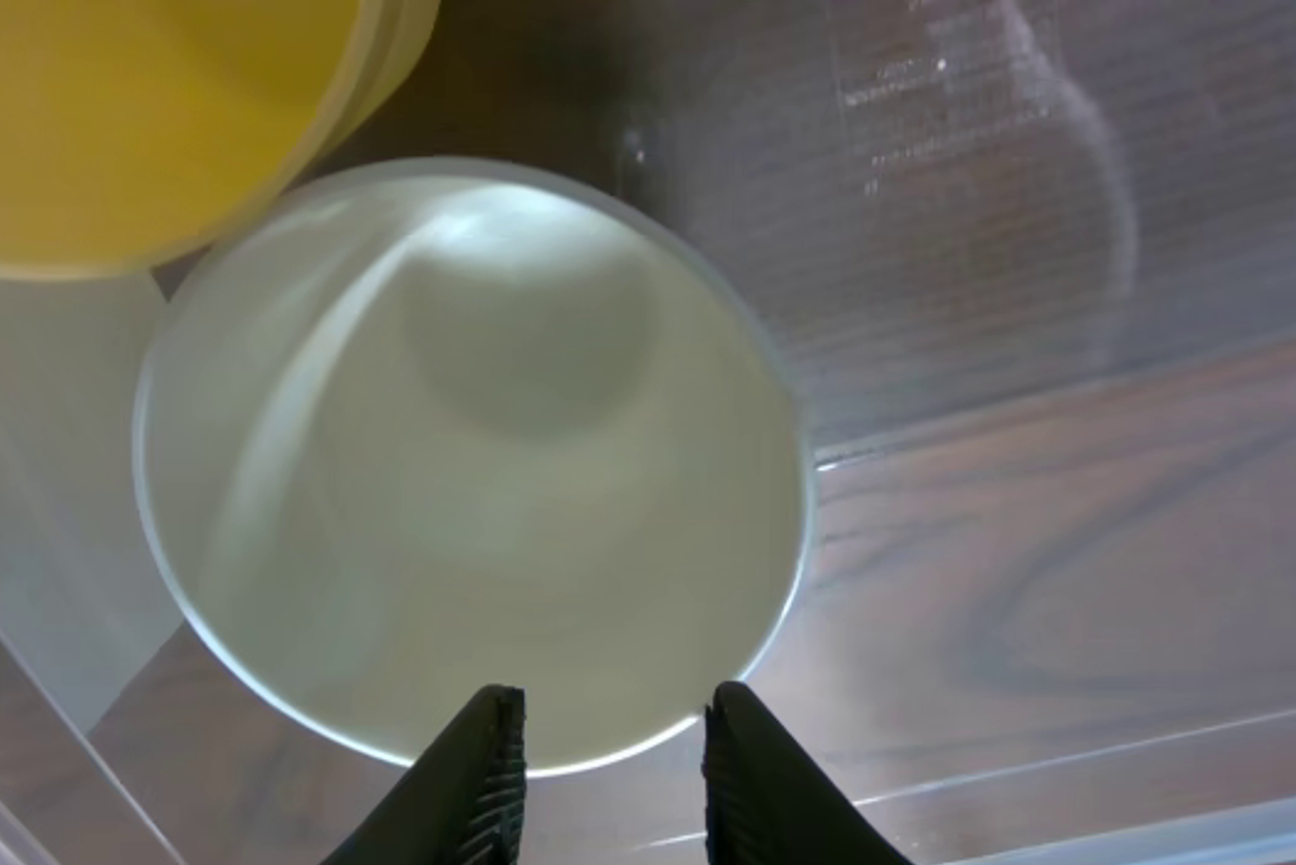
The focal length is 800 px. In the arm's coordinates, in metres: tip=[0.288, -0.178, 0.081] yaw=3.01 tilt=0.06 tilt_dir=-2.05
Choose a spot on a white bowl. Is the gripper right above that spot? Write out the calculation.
White bowl: pixel (474, 457)
Spot straight below the gripper: (586, 450)
Gap right in the image: about -0.024 m
Gap up in the image: about -0.001 m
Image right, in the arm's axes = (cos(yaw), sin(yaw)) = (cos(3.01), sin(3.01)) = (-0.991, 0.131)
Image up, in the arm's axes = (-sin(yaw), cos(yaw)) = (-0.131, -0.991)
Move = gap right * image right + gap up * image up = -0.024 * (-0.991, 0.131) + (-0.001) * (-0.131, -0.991) = (0.024, -0.002) m
New position = tip + move = (0.288, -0.178) + (0.024, -0.002) = (0.312, -0.180) m
Length of the move = sqrt(0.024^2 + (-0.002)^2) = 0.024 m
Lined up (within 0.02 m)? 0.024 >= 0.02, so no
